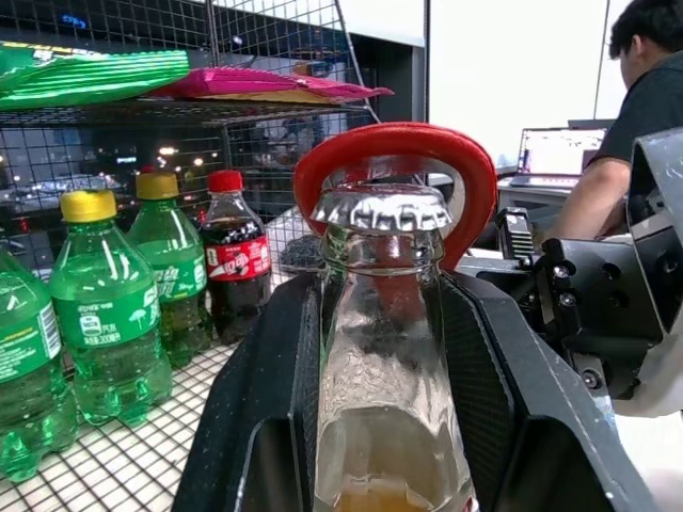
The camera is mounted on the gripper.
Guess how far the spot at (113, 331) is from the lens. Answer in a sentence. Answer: The spot at (113, 331) sits 267 mm from the camera.
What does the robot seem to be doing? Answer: Opening a capped bottle
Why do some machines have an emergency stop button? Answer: It lets someone halt the machine quickly if something becomes dangerous.
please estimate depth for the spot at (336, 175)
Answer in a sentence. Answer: The depth at the spot at (336, 175) is 94 mm.
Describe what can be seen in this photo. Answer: A clear bottle with a crimped metal cap stands between black gripper jaws, with a red-rimmed tool at its top. To the left, green plastic bottles and a dark drink with a red cap stand on a wire rack, with green and pink packets on the shelf above. On the right, a person in a dark shirt is near a laptop.
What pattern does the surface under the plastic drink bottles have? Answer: A wire grid
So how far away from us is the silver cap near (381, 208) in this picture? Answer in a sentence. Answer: Looking through the camera, the silver cap near (381, 208) is about 83 mm away.
